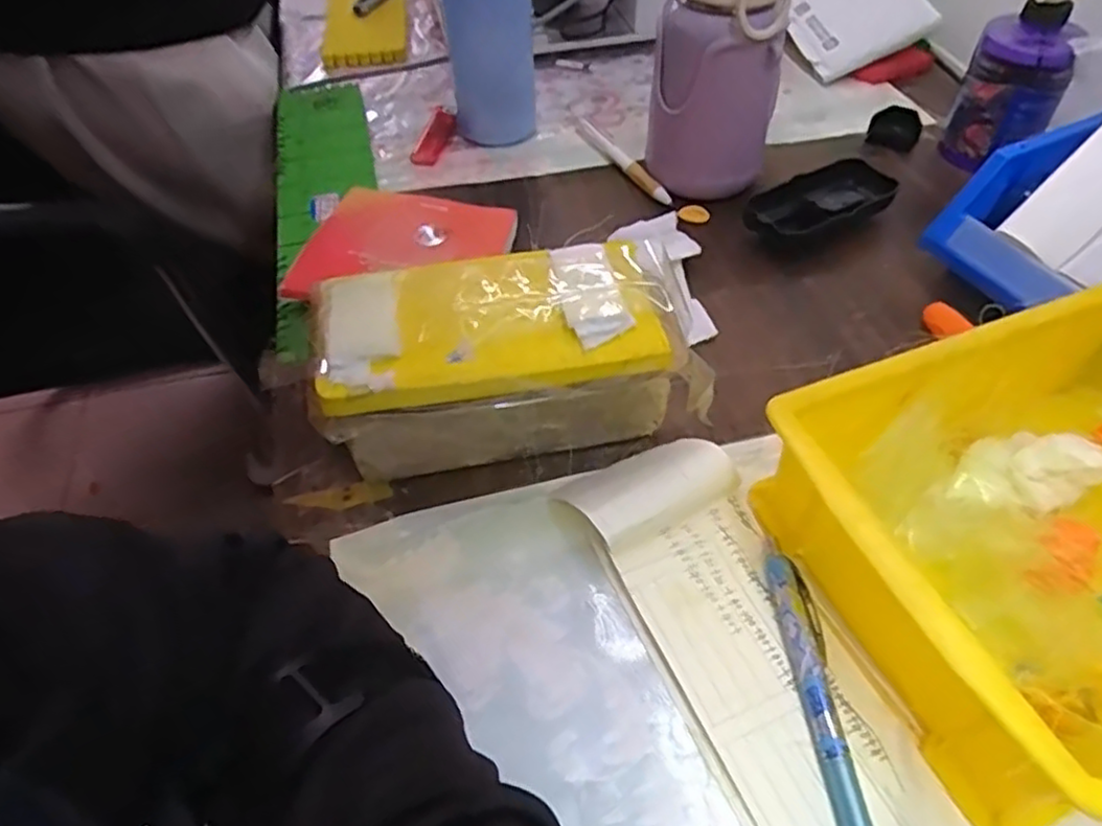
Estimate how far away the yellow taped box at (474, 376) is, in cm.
36.1
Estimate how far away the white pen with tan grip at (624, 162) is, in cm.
57.5
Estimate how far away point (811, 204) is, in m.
0.51
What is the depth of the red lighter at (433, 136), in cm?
61.0
